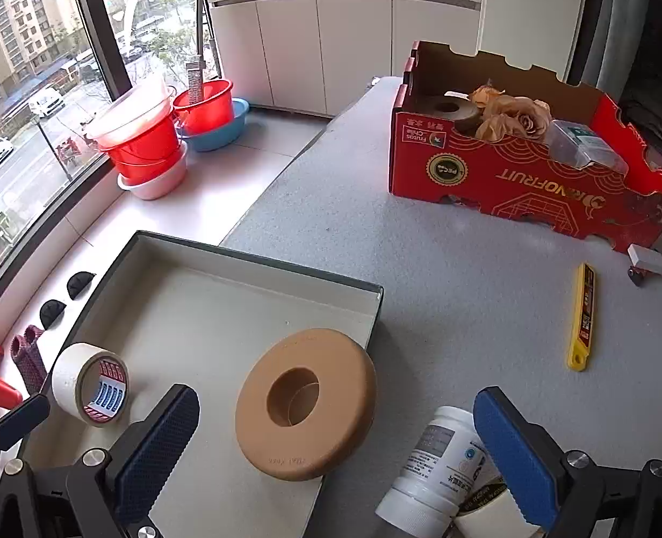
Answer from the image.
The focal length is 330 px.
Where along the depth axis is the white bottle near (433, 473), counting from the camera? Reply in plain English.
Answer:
The range from the camera to the white bottle near (433, 473) is 130mm.
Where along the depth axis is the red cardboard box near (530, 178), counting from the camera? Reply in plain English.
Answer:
The range from the camera to the red cardboard box near (530, 178) is 229mm.
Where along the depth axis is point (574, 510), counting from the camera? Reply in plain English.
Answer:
The range from the camera to point (574, 510) is 41mm.
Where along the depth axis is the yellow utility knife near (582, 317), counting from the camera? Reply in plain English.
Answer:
The range from the camera to the yellow utility knife near (582, 317) is 199mm.
